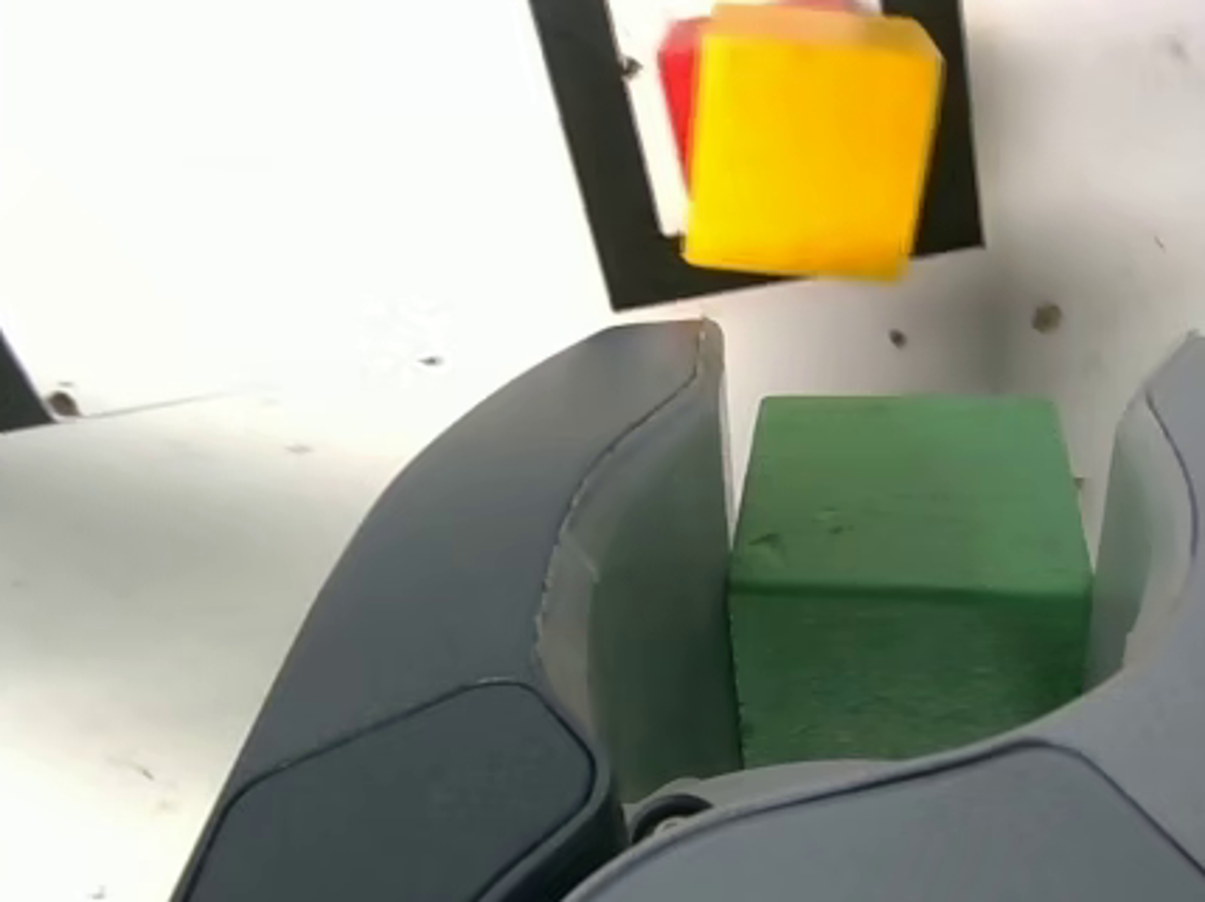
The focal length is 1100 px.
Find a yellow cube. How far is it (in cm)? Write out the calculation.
Pixel: (818, 102)
Edges: (694, 132), (929, 154)
Apparent size = sqrt((929 - 694)^2 + (154 - 132)^2) = 236 px
Real size ≈ 4.0 cm
Distance from the camera = focal length * real size / apparent size = 1100 * 4.0 / 236 = 18.6 cm
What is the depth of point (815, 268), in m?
0.199
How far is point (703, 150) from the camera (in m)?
0.190
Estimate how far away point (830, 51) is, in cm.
18.1
